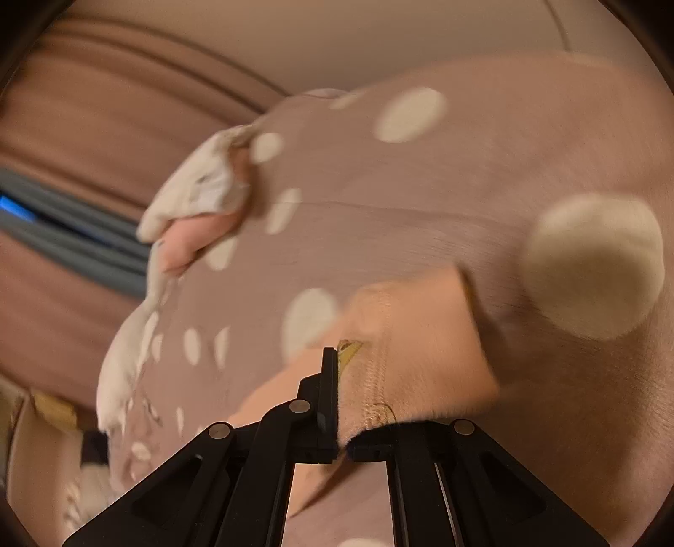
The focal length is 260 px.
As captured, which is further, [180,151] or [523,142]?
[180,151]

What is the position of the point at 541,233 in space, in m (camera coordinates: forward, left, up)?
(0.085, -0.089, 0.024)

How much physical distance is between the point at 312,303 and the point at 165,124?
1.275m

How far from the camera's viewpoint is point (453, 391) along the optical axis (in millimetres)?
75

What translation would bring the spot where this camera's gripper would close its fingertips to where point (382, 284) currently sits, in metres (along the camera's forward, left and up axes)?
(0.011, -0.024, 0.039)

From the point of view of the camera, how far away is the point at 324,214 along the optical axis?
0.230 metres

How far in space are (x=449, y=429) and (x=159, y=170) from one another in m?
1.356

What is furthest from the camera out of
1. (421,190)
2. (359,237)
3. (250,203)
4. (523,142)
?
(250,203)

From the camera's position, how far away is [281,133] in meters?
0.399

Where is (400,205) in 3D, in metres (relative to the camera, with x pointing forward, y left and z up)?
(0.159, -0.042, 0.055)

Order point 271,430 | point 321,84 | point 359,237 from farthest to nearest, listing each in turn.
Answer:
point 321,84 → point 359,237 → point 271,430

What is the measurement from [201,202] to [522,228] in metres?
0.386

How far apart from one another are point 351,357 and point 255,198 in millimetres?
377

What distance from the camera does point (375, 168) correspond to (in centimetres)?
19.1

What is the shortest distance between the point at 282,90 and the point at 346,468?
1.477 metres

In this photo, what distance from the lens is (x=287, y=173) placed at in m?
0.350

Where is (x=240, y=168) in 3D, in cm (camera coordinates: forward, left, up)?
(38.7, 16.2, 20.5)

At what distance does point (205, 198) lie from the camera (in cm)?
33.4

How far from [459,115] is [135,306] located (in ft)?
4.951

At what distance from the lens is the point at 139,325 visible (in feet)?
2.341

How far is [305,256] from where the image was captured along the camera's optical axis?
0.771 feet

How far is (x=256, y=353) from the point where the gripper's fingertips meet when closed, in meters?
0.152

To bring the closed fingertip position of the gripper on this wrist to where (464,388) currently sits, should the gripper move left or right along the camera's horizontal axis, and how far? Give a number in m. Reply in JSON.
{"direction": "right", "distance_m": 0.042}

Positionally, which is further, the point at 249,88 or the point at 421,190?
the point at 249,88

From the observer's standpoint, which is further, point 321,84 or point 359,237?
point 321,84

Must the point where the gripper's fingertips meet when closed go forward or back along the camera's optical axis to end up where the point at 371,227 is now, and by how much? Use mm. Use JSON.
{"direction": "forward", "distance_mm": 45}

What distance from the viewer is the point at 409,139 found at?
16.9 cm
